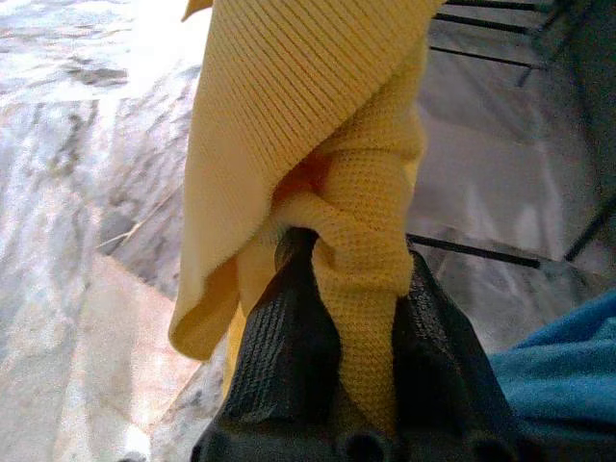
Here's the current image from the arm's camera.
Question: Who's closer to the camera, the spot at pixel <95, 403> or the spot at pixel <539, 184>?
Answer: spot at pixel <95, 403>

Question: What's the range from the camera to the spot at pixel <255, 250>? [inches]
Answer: 3.8

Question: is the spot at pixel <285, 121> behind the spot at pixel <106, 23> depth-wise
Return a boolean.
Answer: false

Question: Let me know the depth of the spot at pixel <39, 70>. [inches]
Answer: 41.3

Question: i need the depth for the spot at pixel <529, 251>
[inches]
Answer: 32.7

